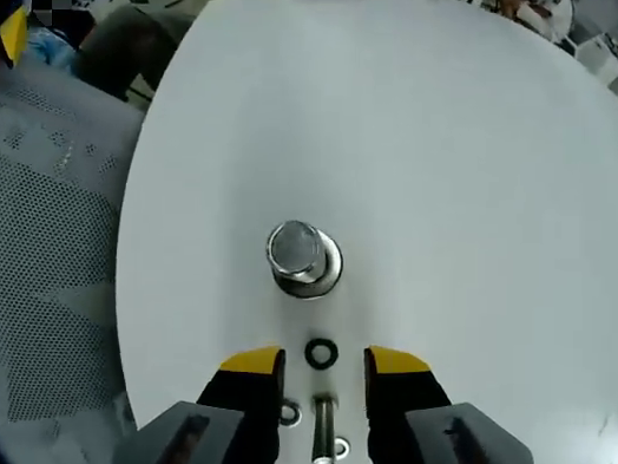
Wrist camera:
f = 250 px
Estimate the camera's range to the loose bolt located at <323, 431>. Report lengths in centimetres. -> 8.9
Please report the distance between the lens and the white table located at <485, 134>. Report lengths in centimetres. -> 15.8
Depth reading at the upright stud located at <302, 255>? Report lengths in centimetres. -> 7.6
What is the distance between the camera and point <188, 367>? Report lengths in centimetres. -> 13.2
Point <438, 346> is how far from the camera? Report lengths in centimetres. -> 12.6
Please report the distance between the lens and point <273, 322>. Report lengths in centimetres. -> 13.6
